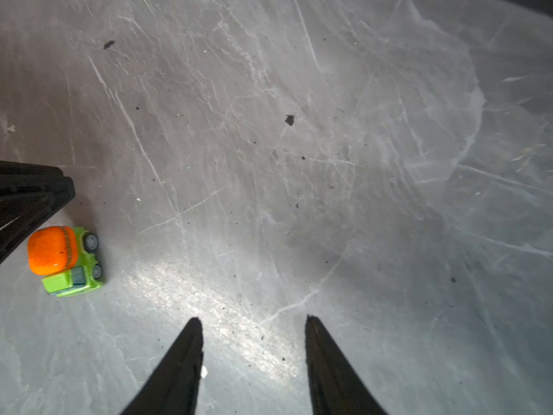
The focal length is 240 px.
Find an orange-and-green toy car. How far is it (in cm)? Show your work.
Location: (62, 248)
Opposite edges: (60, 226), (69, 296)
Span in pixels = √((69 − 60)² + (296 − 226)²) = 71 px
Actual span ≈ 4.9 cm
Depth = focal length × actual span / span in pixels = 240 × 4.9 / 71 = 16.6 cm
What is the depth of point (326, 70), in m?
0.18
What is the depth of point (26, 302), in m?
0.20
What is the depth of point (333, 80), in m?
0.18
